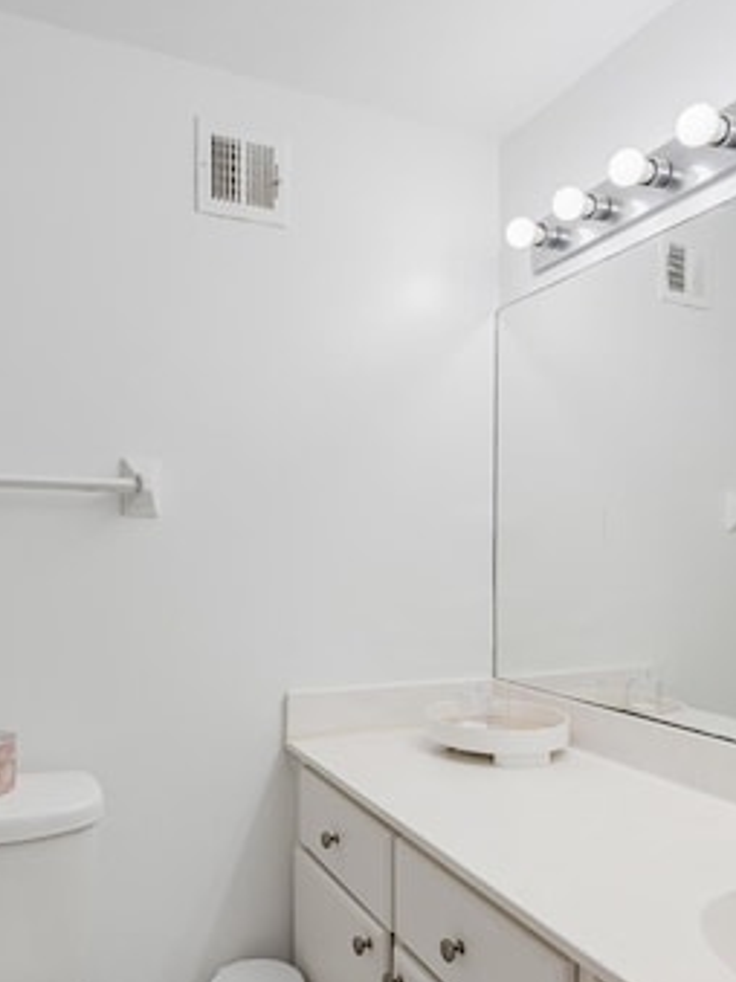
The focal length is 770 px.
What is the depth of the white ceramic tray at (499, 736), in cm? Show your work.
Opposite edges: (430, 732), (570, 732)
True size ~ 28.9 cm
Size in the image = 570 - 430 = 140 px
Distance = focal length * true size / size in the image = 770 * 28.9 / 140 = 158.9 cm
